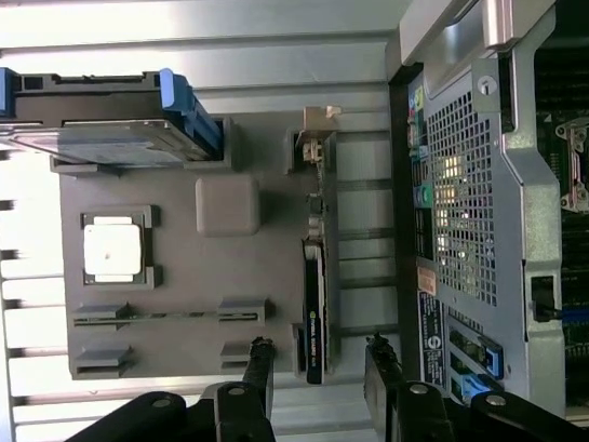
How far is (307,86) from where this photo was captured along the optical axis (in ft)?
1.13

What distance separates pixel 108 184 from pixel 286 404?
228mm

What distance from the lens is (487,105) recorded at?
19.1cm

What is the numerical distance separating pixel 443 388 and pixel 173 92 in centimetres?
29.2

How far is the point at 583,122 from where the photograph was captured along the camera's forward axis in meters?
0.33

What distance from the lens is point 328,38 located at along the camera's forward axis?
1.124ft

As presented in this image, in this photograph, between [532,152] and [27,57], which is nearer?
[532,152]

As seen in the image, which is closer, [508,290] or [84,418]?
[508,290]

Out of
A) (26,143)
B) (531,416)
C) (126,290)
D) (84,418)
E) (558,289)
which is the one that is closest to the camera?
(531,416)

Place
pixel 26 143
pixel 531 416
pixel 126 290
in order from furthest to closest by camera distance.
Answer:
pixel 126 290 → pixel 26 143 → pixel 531 416

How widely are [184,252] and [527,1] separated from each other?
0.27 metres

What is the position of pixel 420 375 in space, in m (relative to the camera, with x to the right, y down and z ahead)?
(0.099, 0.122, 0.330)

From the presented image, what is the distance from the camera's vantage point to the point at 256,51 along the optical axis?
0.34m

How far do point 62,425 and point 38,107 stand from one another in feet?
0.93

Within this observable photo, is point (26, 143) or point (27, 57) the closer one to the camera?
point (26, 143)

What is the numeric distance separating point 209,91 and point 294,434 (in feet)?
0.95

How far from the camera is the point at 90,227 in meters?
0.32

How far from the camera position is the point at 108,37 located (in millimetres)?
342

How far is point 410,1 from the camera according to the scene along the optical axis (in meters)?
0.34

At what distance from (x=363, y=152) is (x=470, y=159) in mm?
127

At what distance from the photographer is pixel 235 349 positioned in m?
0.33

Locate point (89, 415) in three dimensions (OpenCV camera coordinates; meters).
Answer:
(-0.169, 0.160, 0.347)

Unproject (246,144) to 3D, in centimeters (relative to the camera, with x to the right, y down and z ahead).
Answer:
(-3.8, -6.1, 33.8)
